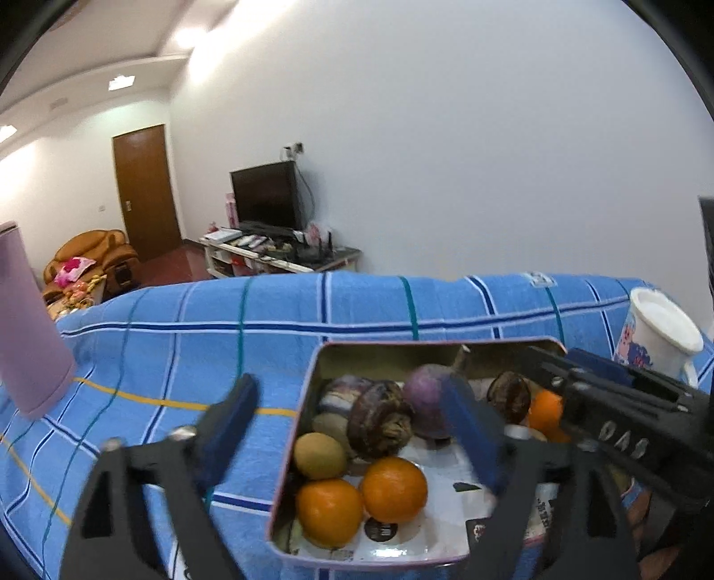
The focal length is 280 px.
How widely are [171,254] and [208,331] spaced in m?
4.222

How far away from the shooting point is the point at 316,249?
145.1 centimetres

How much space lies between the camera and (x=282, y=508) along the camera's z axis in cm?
10.3

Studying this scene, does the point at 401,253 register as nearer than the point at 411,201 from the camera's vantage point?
No

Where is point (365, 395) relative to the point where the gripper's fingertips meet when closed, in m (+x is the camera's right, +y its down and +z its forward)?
(0.010, 0.016, 0.017)

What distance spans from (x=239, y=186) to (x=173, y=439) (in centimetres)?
215.6

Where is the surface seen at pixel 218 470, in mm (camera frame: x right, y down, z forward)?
(-42, 53, 69)

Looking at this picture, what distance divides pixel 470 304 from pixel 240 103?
2435 mm

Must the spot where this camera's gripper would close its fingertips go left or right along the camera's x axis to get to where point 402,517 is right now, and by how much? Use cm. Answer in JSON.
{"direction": "right", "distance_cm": 2.8}

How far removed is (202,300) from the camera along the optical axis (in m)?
0.256

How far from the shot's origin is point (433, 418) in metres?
0.152

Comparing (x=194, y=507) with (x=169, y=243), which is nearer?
(x=194, y=507)

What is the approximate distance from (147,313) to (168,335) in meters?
0.051

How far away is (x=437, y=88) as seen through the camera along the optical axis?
86.5 centimetres

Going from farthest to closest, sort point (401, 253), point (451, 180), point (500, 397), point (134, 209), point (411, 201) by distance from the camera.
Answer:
point (134, 209) → point (401, 253) → point (411, 201) → point (451, 180) → point (500, 397)

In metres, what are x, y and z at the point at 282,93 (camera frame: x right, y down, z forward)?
(-0.446, -1.425, 1.393)

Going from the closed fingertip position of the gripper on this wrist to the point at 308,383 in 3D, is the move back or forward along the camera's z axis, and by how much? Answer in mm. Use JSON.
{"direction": "forward", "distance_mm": 35}

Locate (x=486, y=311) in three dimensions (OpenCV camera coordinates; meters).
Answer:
(0.126, 0.005, 0.228)

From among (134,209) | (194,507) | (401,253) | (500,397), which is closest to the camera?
(194,507)

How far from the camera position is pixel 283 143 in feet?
5.198

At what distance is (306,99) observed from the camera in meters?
1.310

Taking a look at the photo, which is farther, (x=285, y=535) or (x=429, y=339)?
(x=429, y=339)

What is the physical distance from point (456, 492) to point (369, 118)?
1.471 metres

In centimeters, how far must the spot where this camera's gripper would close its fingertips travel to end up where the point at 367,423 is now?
3.0

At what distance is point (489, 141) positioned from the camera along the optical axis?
854mm

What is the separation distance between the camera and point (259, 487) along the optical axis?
14.3cm

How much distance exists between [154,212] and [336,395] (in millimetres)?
4517
